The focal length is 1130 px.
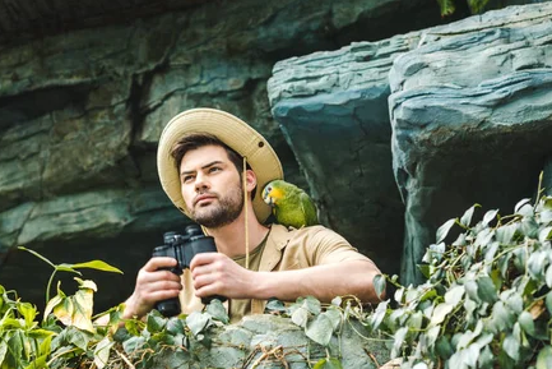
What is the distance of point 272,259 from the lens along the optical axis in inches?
151

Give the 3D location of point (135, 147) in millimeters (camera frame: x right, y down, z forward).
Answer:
(-662, -175, 5328)

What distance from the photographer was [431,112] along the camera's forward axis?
12.3 feet

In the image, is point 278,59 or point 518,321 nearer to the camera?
point 518,321

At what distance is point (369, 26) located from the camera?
5182mm

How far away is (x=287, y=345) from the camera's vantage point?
3065 millimetres

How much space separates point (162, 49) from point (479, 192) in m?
2.03

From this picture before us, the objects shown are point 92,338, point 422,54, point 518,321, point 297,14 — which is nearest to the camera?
point 518,321

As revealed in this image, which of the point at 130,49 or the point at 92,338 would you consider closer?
the point at 92,338

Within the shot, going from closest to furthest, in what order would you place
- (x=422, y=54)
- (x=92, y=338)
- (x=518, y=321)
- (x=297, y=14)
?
(x=518, y=321), (x=92, y=338), (x=422, y=54), (x=297, y=14)

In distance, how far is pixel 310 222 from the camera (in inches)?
158

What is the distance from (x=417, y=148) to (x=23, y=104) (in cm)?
252

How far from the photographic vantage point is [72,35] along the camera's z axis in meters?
5.58

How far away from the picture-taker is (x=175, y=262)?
3575 mm

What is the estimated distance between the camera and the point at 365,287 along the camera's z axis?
345 cm

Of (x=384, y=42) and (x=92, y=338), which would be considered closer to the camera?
(x=92, y=338)

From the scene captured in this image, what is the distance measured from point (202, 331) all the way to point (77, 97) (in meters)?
2.72

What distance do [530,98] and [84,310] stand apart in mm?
1617

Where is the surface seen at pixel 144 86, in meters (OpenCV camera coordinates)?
(-0.63, -0.47, 5.43)

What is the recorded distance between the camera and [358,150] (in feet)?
14.2

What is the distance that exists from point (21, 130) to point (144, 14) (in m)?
0.85

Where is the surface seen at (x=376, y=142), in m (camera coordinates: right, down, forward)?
(0.38, -0.16, 4.31)

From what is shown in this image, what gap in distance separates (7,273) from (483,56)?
2.72m
